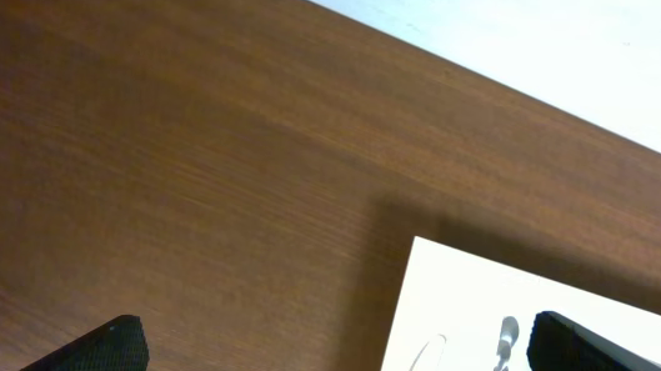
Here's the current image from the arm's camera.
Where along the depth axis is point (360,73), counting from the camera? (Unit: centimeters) The camera is 44.7 cm from point (360,73).
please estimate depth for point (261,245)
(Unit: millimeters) I'd say 390 mm.
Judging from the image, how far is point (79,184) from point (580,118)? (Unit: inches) roughly 21.5 in
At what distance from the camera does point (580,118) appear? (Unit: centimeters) It's 47.4 cm away.
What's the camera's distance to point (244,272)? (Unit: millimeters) I'd estimate 382 mm.
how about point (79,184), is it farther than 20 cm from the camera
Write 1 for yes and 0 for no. 1
